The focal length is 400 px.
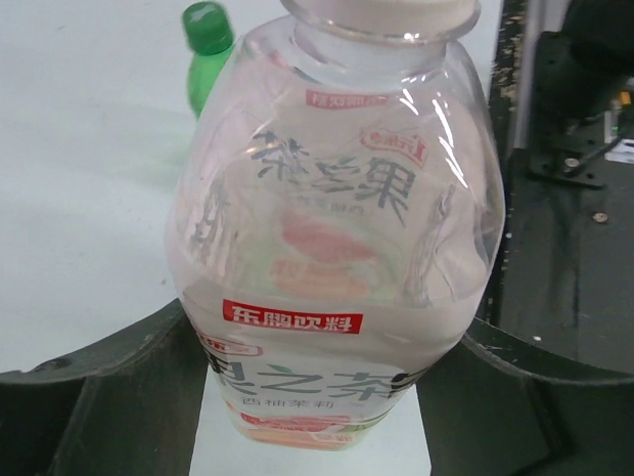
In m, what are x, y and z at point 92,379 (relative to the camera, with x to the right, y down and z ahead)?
(-0.037, 0.023, 0.065)

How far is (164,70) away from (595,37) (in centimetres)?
42.2

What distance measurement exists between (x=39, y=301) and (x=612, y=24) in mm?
510

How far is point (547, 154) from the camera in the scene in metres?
0.379

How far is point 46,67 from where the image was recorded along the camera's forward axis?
1.547 ft

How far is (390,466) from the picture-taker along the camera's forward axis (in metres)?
0.282

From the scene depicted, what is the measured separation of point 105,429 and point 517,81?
495 mm

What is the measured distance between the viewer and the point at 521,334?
314 millimetres

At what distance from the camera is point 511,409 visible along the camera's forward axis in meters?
0.070

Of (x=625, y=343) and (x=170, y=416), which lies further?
(x=625, y=343)

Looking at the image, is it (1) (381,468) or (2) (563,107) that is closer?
(1) (381,468)

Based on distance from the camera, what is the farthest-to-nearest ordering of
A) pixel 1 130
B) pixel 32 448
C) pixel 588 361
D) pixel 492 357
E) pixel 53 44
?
pixel 53 44
pixel 1 130
pixel 588 361
pixel 492 357
pixel 32 448

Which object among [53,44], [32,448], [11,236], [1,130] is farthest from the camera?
[53,44]

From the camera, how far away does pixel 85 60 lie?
0.474 m

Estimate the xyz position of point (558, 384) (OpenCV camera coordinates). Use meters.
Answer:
(0.035, 0.021, 0.057)

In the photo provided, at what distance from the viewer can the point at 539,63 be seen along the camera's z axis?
0.428 meters

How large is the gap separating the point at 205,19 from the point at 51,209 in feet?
0.834

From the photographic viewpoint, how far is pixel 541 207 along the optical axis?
1.187 ft

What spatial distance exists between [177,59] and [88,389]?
48.2cm

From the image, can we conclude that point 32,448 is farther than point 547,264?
No

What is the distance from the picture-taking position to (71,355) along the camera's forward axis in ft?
0.268

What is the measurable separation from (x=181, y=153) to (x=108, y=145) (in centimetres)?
8.0

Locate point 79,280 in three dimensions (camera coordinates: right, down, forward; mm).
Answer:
(-211, 38, 352)
